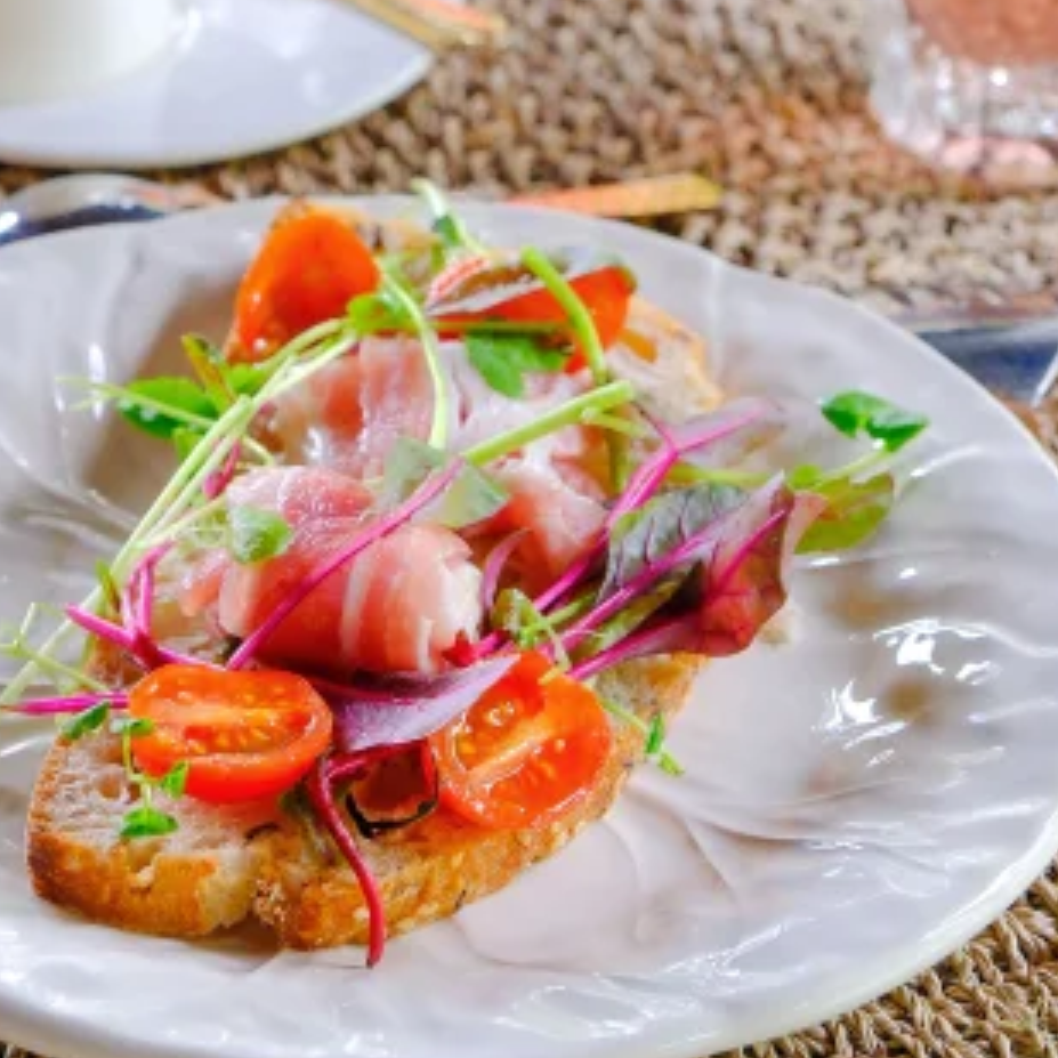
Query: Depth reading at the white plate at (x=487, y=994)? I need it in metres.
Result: 0.803 m
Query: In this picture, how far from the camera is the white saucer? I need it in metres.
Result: 1.057 m
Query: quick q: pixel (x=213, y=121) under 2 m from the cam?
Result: yes
